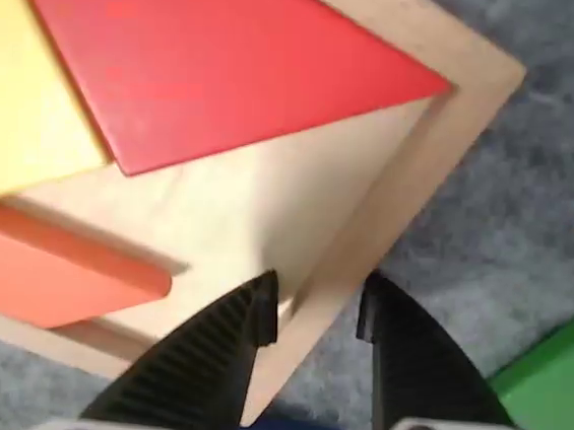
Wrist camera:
Does the red triangle seen at (230, 60) or point (567, 337) sit farther from the camera? Return JSON.
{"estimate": "point (567, 337)"}

Which sits closer to the camera, point (170, 228) or the yellow triangle seen at (26, 81), in this frame? Return JSON.
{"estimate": "yellow triangle seen at (26, 81)"}

How far apart are point (170, 228) and the tray seen at (442, 137) in real space, point to point, in m? No need to be exact. Return JSON.
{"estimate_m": 0.07}

What distance is there between the red triangle seen at (230, 60) and point (567, 337), in m? No need to be exact. Return JSON.
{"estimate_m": 0.11}

What's the range from the camera to the tray seen at (442, 137), in m? No need to be exact. Return JSON.
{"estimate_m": 0.10}

How much distance separates the camera from point (9, 143), in m? No need to be exact. Return JSON.
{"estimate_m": 0.10}

